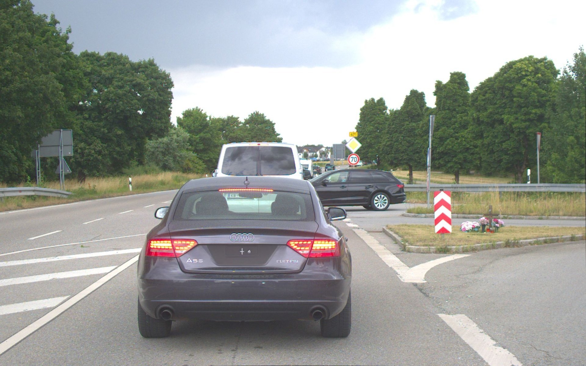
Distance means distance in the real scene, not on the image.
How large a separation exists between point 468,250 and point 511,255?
72cm

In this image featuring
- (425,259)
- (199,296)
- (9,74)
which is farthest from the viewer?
(9,74)

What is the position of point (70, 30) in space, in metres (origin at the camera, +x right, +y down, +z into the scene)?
(-12.64, -8.53, 60.09)

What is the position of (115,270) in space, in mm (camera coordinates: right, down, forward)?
(-2472, 1286, 14751)

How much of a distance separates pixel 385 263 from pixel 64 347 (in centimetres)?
822

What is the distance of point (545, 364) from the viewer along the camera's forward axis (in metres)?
8.02

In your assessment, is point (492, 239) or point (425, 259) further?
point (492, 239)

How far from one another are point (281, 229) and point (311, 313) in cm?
69

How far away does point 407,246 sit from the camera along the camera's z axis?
19.6 meters

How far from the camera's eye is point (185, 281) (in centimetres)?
807

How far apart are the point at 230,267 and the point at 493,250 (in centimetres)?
1097

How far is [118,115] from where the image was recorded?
76.0 m

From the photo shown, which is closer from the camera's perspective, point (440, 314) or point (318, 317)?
point (318, 317)

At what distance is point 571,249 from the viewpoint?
19.2 metres

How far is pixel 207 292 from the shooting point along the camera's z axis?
7.97 metres

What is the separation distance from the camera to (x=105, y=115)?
7632 cm

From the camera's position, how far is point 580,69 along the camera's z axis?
64.6m

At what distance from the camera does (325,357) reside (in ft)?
27.1

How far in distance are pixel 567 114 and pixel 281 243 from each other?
213 ft

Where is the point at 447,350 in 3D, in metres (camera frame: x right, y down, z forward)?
(1.29, 1.40, 8.60)

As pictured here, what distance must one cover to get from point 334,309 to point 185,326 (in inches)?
47.3

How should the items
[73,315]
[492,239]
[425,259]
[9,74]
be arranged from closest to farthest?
[73,315]
[425,259]
[492,239]
[9,74]

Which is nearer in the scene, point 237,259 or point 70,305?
point 237,259
